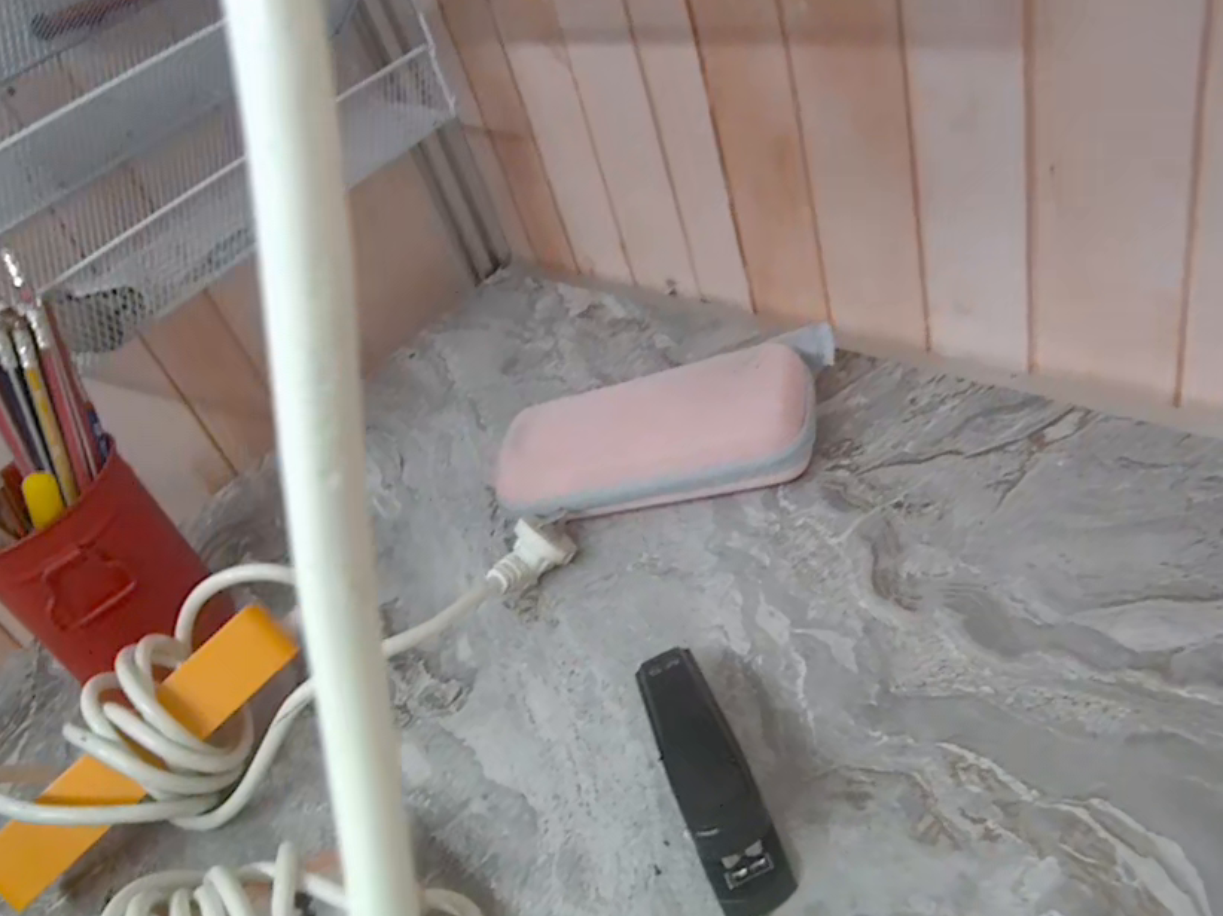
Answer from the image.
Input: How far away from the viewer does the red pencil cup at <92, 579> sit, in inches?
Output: 20.1 in
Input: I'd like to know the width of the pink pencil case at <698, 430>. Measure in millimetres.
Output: 70 mm
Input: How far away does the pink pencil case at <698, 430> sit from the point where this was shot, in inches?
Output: 20.1 in
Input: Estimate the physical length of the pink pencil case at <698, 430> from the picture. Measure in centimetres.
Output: 17.0 cm
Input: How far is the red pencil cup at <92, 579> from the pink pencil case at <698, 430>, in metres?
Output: 0.317 m
